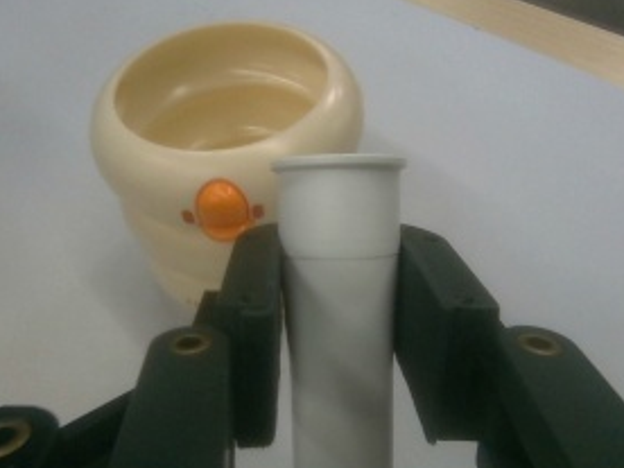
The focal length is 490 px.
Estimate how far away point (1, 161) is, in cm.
30.9
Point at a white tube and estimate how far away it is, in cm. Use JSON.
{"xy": [340, 299], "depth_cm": 8.5}
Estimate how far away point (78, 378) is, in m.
0.22
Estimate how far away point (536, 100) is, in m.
0.32
